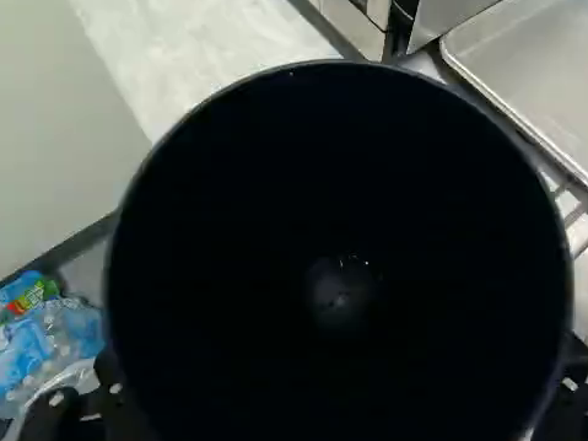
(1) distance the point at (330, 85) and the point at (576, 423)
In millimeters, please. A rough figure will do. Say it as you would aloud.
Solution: One hundred thirty millimetres.
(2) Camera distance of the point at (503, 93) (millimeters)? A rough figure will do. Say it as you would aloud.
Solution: Two hundred forty-one millimetres.
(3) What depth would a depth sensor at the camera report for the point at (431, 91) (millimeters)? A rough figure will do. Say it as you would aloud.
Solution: Sixty-nine millimetres.
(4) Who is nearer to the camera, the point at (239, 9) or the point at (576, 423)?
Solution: The point at (576, 423).
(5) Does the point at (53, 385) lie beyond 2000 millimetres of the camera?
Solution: No.
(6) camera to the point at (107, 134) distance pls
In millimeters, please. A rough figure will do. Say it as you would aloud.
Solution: Nine hundred thirty-nine millimetres.
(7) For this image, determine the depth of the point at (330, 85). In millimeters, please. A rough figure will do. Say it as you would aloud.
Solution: Seventy-nine millimetres.
